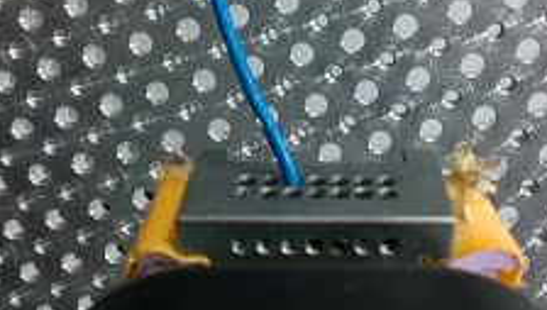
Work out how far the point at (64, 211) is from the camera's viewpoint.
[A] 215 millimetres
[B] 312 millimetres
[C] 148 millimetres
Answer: B
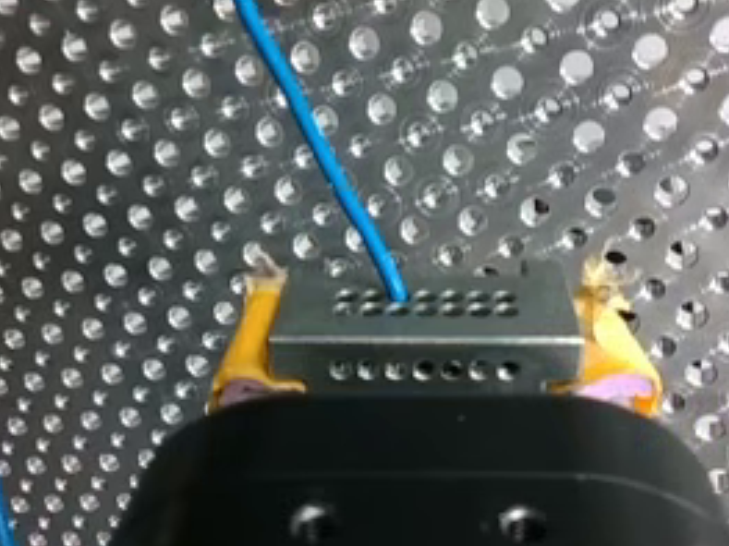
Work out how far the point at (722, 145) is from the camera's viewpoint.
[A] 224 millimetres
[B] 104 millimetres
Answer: A
